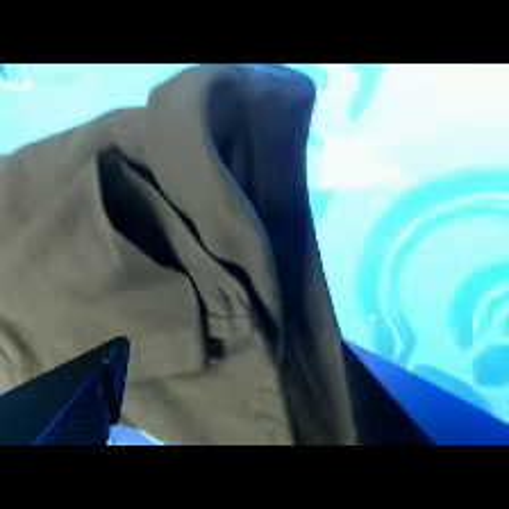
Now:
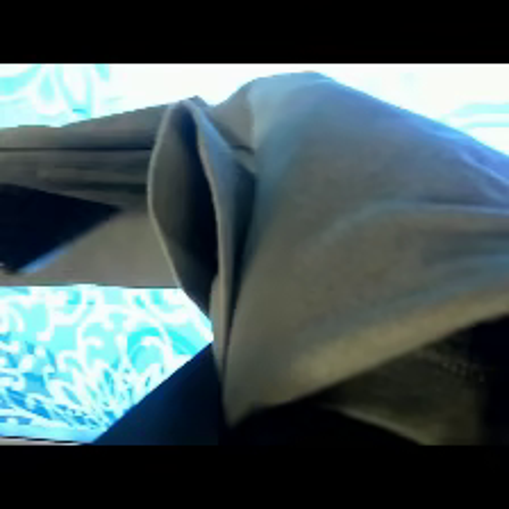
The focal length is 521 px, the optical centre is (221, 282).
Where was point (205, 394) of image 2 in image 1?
on the gripper
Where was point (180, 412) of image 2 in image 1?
on the gripper
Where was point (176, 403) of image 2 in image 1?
on the gripper
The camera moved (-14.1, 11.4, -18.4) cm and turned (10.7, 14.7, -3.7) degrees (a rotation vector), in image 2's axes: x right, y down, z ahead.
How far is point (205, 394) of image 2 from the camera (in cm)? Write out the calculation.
Match in image 1: it moves with the camera, so can't triangulate
Depth ≈ 12.0 cm
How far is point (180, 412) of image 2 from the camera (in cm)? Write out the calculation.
Match in image 1: it moves with the camera, so can't triangulate
Depth ≈ 11.1 cm
